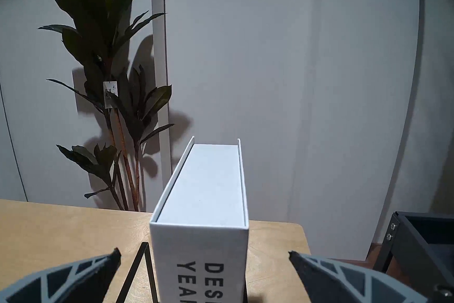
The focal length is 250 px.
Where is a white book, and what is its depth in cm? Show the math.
Pixel: (200, 214)
Endpoints: (156, 273), (244, 279)
Span in pixels = √((244 - 156)² + (279 - 273)²) = 88 px
True span ≈ 4.6 cm
Depth = focal length · true span / span in pixels = 250 · 4.6 / 88 = 13.1 cm
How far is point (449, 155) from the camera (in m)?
1.35
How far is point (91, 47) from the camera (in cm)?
104.7
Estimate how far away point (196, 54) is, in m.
1.39
